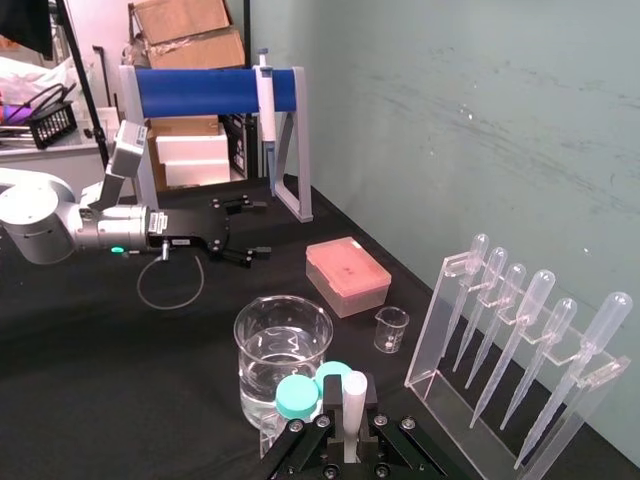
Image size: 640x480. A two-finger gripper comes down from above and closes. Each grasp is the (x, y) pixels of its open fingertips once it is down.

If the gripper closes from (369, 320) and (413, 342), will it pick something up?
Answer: Yes

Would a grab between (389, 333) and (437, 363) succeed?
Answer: No

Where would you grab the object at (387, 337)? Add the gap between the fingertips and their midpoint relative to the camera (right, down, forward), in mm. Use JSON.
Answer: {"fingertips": [[366, 326], [412, 339]], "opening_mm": 62, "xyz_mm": [86, 115, 524]}

